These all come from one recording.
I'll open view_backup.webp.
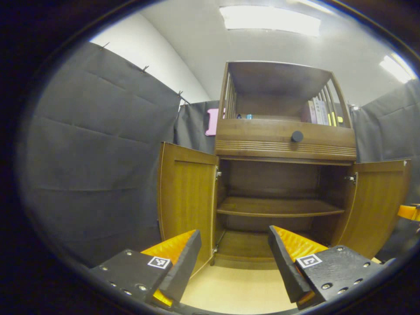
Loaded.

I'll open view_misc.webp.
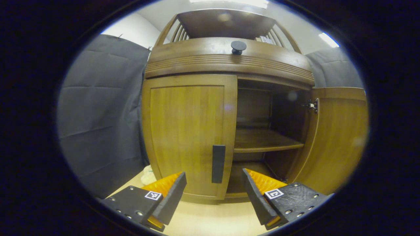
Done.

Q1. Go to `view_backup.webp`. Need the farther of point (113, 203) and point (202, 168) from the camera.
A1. Point (113, 203).

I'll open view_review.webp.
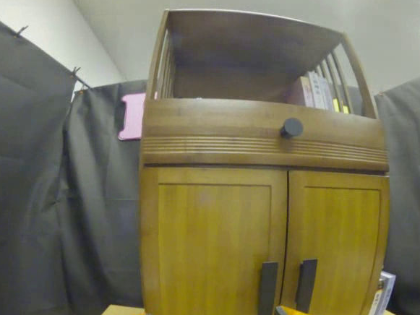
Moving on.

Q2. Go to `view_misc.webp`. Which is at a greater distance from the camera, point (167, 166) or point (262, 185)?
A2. Point (167, 166).

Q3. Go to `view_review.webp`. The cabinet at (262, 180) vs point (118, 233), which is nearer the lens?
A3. The cabinet at (262, 180).

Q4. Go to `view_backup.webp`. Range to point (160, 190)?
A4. Approx. 27.8 cm.

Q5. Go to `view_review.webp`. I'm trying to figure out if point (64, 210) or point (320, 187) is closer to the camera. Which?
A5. Point (320, 187).

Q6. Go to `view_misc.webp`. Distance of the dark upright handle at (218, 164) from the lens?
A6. Approx. 28.1 cm.

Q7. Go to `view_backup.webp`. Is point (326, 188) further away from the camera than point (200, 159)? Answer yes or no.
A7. Yes.

